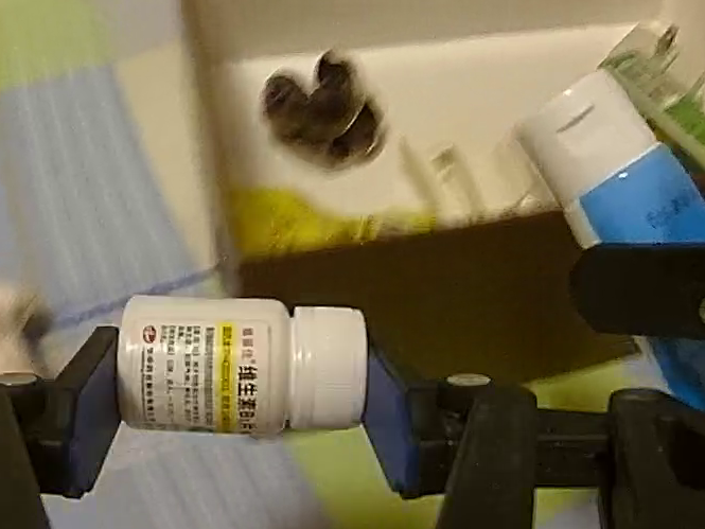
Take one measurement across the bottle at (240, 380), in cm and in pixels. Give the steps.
True size ≈ 2.5 cm
Edge pixels: (238, 433), (245, 299)
Apparent size = sqrt((245 - 238)^2 + (433 - 299)^2) = 134 px
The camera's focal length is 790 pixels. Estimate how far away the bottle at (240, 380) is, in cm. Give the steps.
Depth = focal length * true size / apparent size = 790 * 2.5 / 134 = 14.7 cm
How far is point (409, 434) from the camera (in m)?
0.104
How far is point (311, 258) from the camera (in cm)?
23.0
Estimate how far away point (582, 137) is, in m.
0.163
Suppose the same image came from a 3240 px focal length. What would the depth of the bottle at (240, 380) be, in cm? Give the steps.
Depth = focal length * true size / apparent size = 3240 * 2.5 / 134 = 60.4 cm
